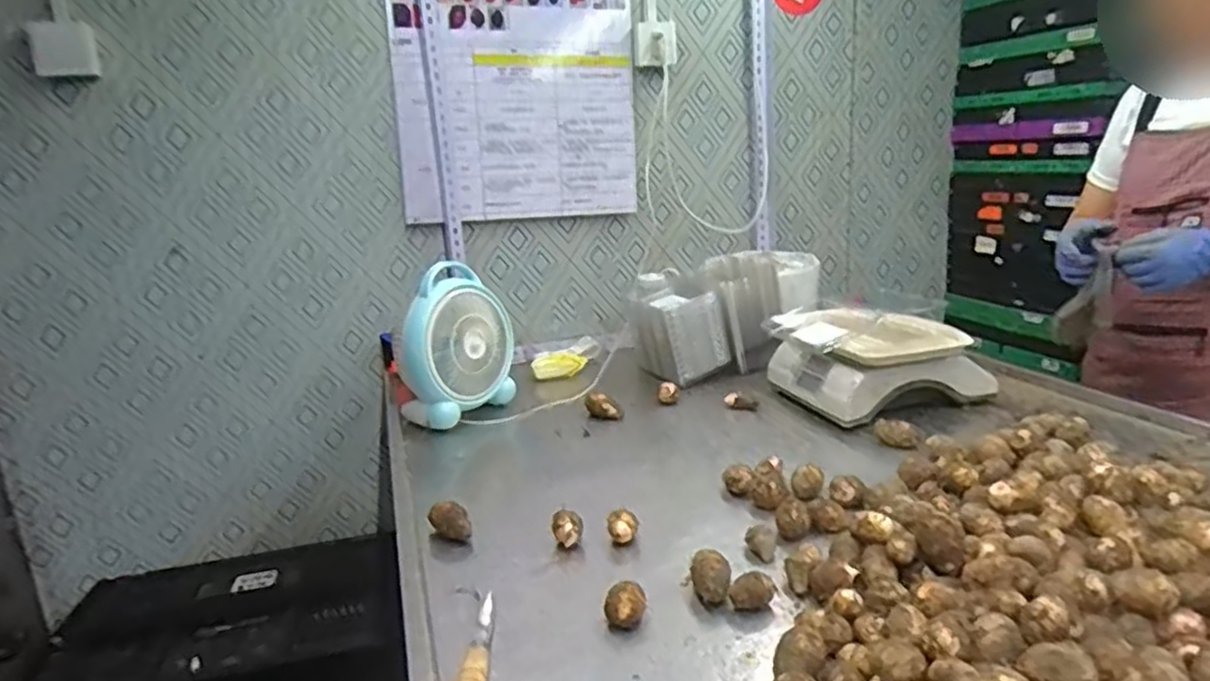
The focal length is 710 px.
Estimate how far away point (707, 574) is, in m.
0.701
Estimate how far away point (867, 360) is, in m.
1.143
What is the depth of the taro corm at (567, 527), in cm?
82.8
